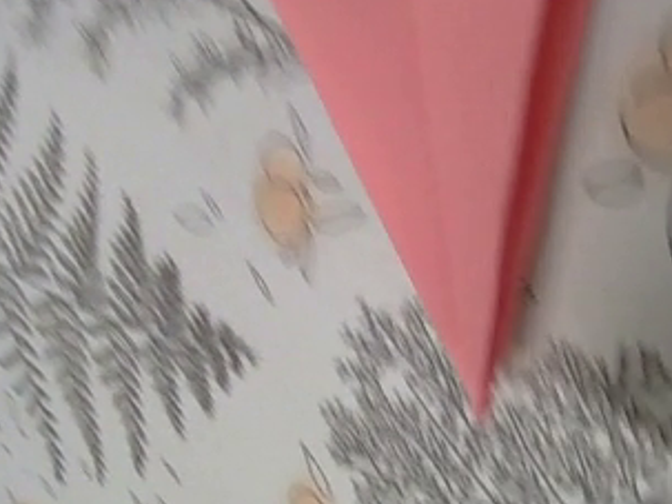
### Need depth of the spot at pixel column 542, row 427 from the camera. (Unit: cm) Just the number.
11.4

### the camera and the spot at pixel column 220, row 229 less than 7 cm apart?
no

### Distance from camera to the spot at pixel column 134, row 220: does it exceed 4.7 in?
yes

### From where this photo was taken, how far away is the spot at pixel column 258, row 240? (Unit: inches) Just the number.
5.6

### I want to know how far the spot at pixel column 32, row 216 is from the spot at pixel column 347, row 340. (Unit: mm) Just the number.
90

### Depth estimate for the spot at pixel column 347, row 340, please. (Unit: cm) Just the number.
13.4

